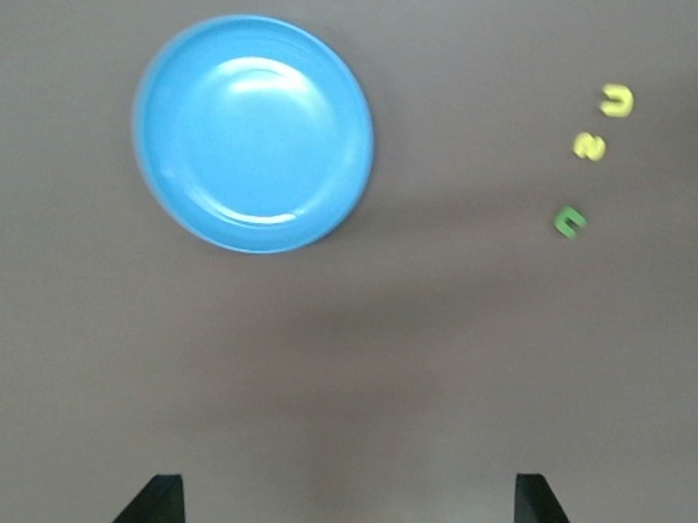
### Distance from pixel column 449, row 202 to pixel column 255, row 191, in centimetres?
roughly 17.7 centimetres

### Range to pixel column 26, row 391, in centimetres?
The depth is 58.9 centimetres.

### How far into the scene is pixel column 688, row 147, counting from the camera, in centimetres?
Looks like 49.1 centimetres.

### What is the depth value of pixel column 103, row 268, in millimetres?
Around 546 millimetres.

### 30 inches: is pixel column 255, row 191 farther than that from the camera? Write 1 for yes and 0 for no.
0

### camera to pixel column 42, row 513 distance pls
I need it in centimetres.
Roughly 63.5 centimetres from the viewpoint.

